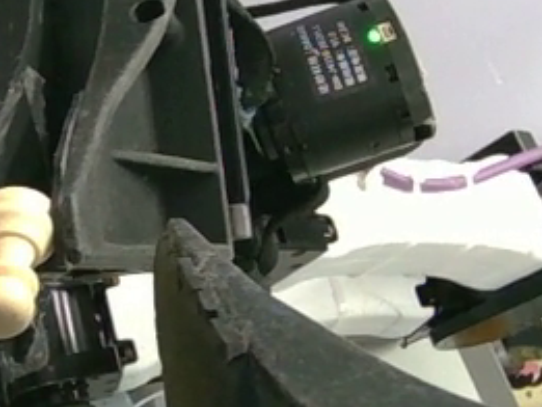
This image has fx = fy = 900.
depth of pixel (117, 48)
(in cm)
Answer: 20.9 cm
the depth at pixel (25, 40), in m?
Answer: 0.219 m
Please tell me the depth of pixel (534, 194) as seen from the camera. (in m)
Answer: 0.533 m
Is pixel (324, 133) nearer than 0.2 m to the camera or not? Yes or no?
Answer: No
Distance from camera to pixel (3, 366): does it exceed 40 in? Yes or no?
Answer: No
